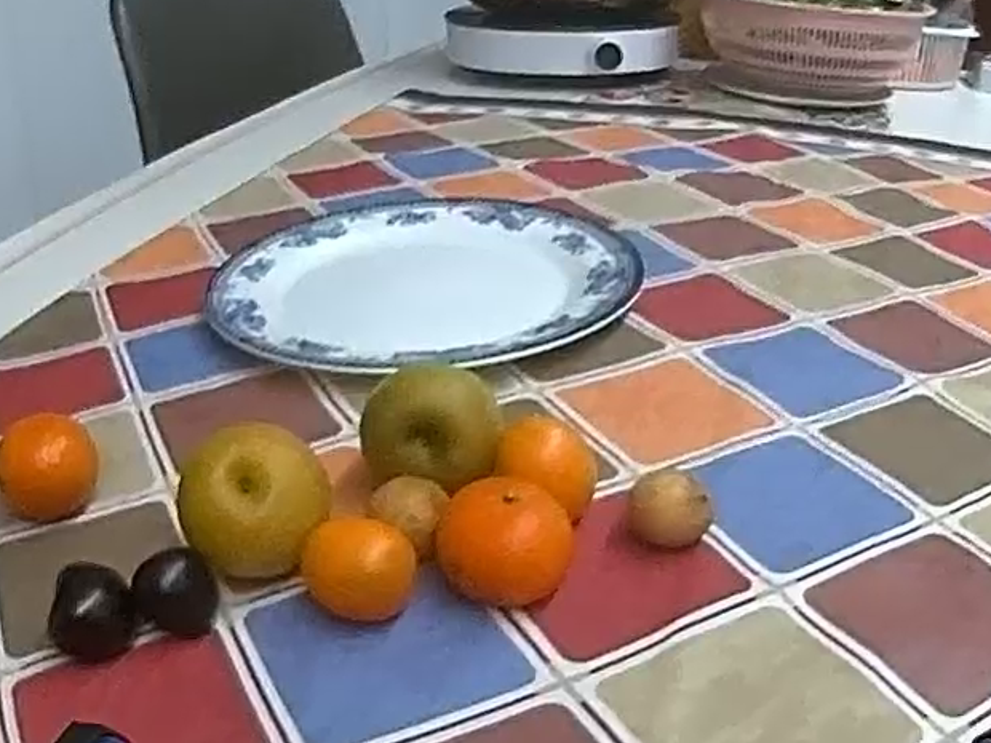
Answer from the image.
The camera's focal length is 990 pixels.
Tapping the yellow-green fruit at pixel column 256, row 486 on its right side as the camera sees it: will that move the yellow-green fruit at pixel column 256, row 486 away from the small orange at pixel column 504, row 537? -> Yes
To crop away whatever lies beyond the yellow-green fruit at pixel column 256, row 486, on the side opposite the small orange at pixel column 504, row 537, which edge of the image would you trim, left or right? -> Left
